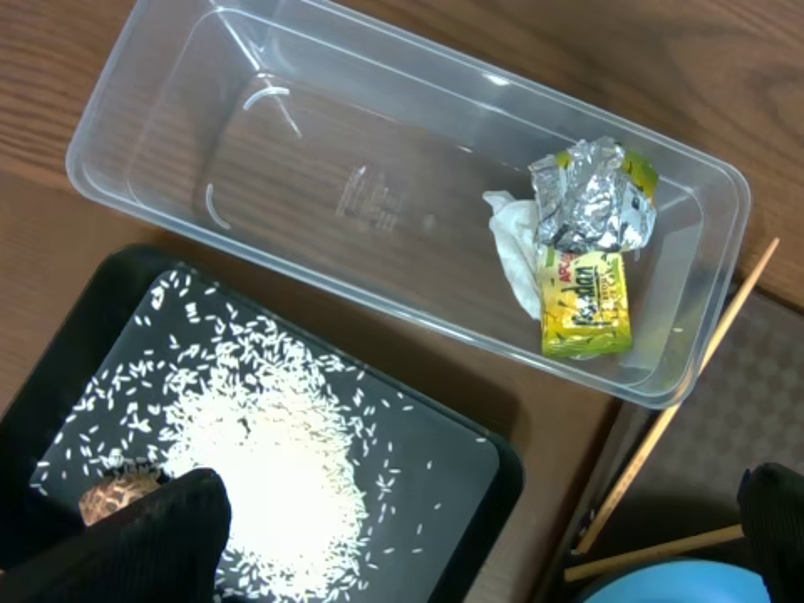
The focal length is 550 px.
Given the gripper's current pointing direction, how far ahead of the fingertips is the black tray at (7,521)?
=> It's 15.3 cm.
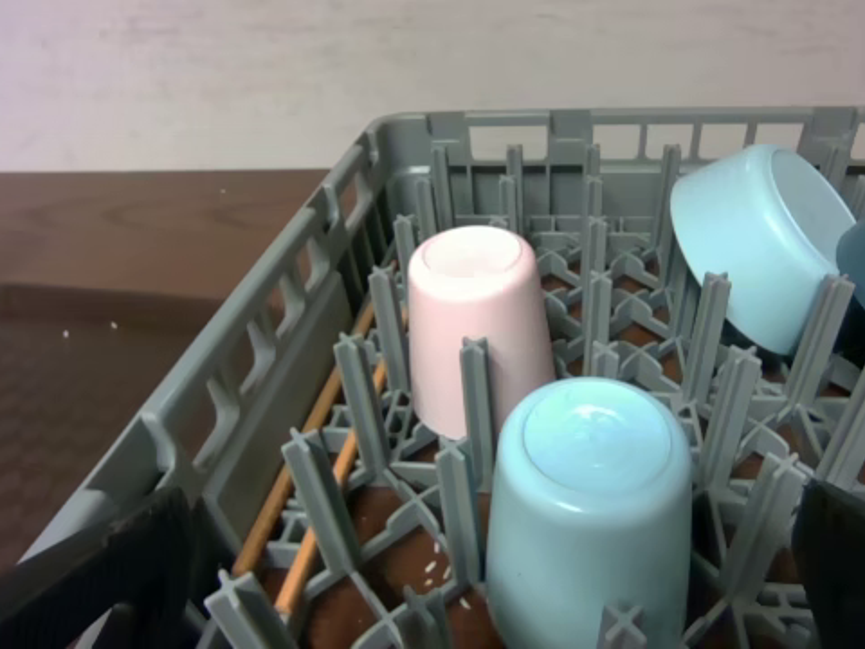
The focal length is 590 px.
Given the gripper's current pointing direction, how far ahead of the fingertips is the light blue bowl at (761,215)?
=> It's 20.4 cm.
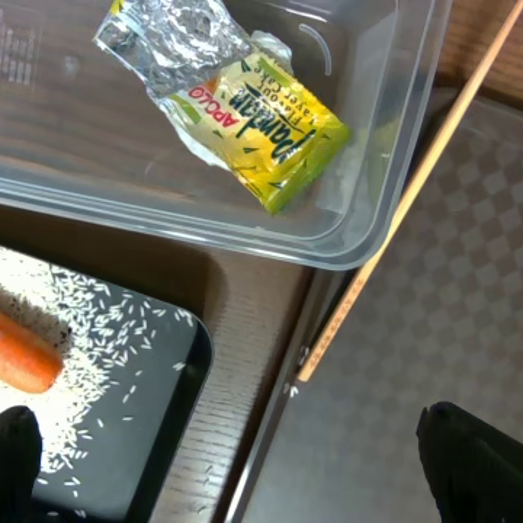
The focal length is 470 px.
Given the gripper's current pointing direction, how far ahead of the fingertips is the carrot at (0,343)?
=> It's 14.0 cm.
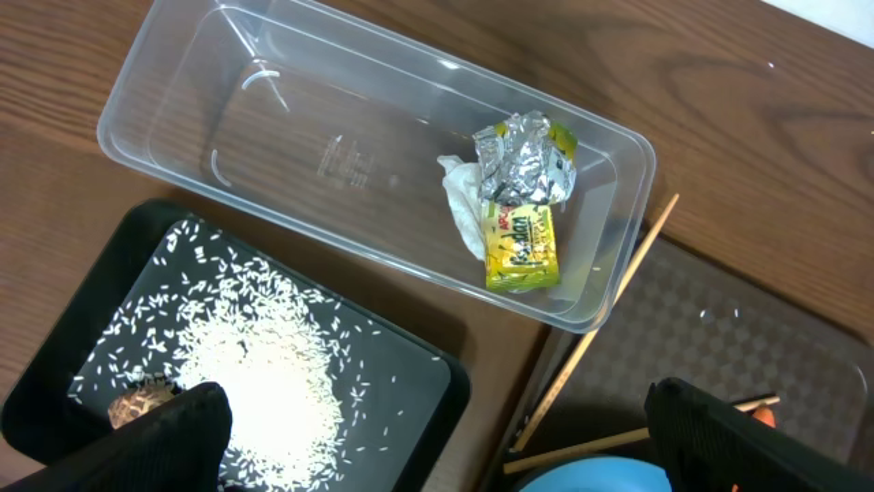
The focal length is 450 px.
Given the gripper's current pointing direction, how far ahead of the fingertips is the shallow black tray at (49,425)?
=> It's 15.3 cm.
